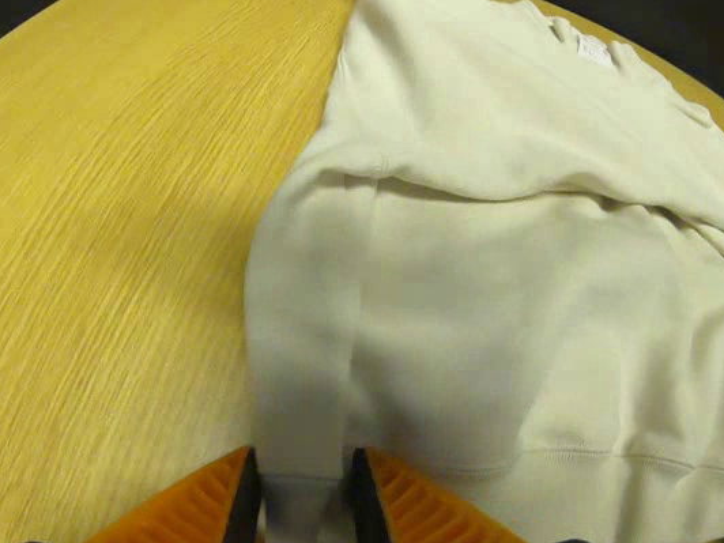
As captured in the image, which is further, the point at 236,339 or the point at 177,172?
the point at 177,172

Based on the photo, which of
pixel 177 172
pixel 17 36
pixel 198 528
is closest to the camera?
pixel 198 528

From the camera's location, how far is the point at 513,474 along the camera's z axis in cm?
13.3

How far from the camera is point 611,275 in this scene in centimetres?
17.4

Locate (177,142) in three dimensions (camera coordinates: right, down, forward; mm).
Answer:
(-90, -74, 194)

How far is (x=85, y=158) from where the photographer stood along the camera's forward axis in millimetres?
180

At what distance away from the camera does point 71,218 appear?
0.535 feet

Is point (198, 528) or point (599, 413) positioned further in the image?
point (599, 413)

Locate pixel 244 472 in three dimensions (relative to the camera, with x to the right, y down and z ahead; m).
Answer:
(-0.033, 0.066, 0.110)

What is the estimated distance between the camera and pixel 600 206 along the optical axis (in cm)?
20.5

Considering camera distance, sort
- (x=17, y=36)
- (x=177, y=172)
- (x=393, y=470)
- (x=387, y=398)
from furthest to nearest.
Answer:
(x=17, y=36), (x=177, y=172), (x=387, y=398), (x=393, y=470)

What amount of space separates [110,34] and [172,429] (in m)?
0.312

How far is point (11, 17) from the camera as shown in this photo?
0.323 meters

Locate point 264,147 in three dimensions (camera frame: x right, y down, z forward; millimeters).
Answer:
(-46, -69, 200)

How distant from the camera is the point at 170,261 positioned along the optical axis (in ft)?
0.533

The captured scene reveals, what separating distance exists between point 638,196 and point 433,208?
0.424 feet

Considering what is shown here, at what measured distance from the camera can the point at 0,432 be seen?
0.113 meters

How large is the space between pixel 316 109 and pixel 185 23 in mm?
157

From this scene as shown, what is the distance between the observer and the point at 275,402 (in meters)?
0.135

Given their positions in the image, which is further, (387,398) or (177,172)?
(177,172)

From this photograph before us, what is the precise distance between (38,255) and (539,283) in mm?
214

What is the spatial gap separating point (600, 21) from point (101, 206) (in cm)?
61.7

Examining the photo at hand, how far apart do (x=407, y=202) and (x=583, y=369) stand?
0.356 ft
